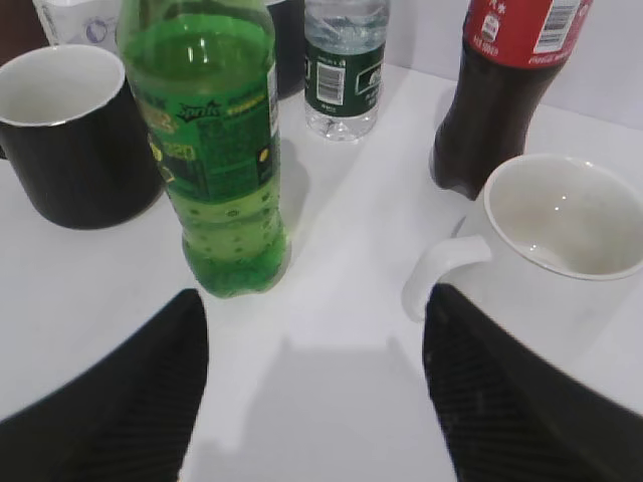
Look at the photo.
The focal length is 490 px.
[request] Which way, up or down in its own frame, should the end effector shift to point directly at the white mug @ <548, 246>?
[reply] down
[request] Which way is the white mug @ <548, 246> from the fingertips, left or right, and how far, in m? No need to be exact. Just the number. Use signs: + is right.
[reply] +0.13
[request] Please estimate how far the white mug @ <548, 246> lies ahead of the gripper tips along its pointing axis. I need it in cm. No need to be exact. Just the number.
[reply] 15
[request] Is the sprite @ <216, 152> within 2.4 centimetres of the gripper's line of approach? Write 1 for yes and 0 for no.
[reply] 0
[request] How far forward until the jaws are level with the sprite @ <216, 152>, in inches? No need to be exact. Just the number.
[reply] 4
